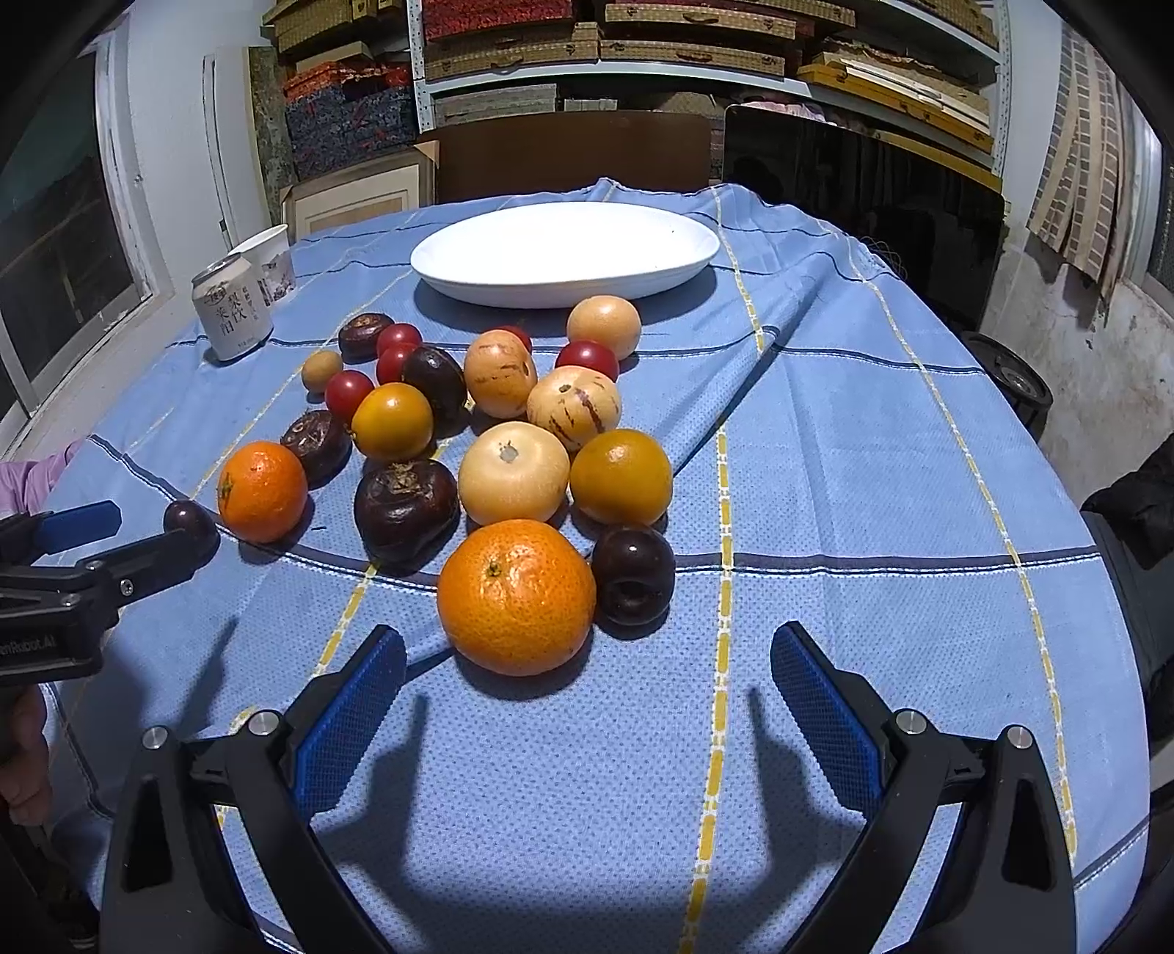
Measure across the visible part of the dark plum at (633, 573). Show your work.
Real span ~ 3.2 cm
Edges: (633, 528), (633, 627)
Span in pixels = 627 - 528 = 99 px
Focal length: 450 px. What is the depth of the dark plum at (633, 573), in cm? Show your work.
Distance from the camera = focal length * real span / span in pixels = 450 * 3.2 / 99 = 14.5 cm
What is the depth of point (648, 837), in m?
0.102
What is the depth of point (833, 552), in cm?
16.5
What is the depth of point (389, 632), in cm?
9.8
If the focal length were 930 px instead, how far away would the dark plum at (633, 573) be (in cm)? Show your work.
Distance from the camera = focal length * real span / span in pixels = 930 * 3.2 / 99 = 30.1 cm
